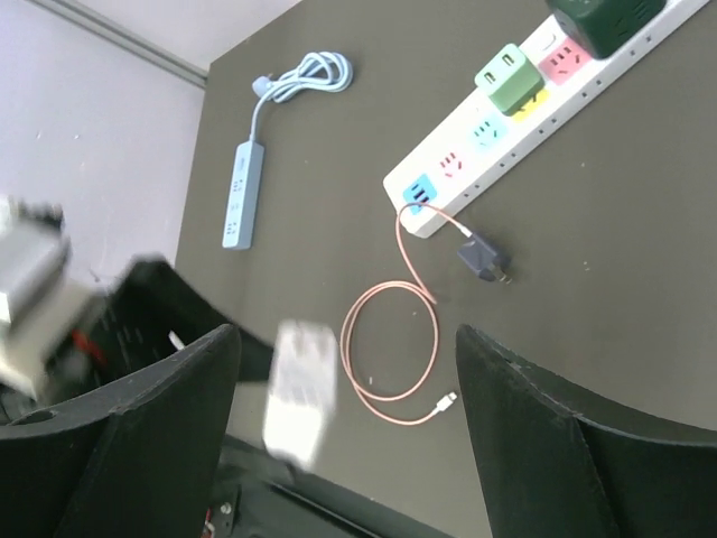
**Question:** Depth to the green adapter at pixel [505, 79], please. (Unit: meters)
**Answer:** 0.344

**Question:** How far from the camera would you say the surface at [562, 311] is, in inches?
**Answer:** 14.0

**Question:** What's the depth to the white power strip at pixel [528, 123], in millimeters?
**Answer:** 373

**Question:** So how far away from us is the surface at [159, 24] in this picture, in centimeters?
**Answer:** 83.3

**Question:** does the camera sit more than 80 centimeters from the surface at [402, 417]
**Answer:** No.

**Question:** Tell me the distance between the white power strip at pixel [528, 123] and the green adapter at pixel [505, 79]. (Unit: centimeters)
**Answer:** 4.8

